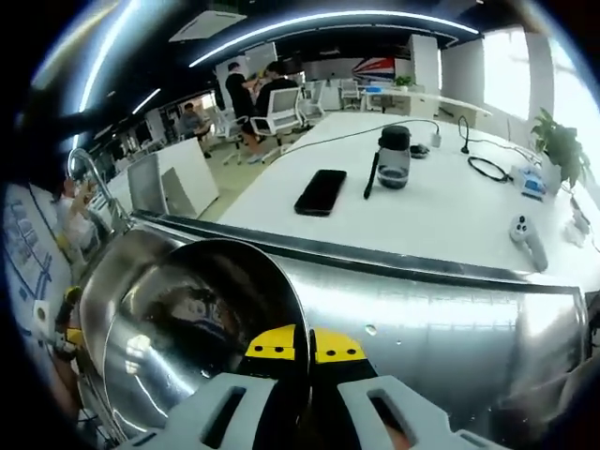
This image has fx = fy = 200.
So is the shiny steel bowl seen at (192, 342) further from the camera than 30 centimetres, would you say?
No.

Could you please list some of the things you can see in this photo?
Phone, bottle, cables, plants, chairs, people, round metal vessel

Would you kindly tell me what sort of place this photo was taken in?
An open-plan office

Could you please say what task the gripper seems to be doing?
Gripping or handling a round metal vessel

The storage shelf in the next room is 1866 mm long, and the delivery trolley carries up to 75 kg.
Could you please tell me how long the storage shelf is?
1866 mm

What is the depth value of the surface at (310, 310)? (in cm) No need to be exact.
19

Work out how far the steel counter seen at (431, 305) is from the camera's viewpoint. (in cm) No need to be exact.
17

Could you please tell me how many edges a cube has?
12

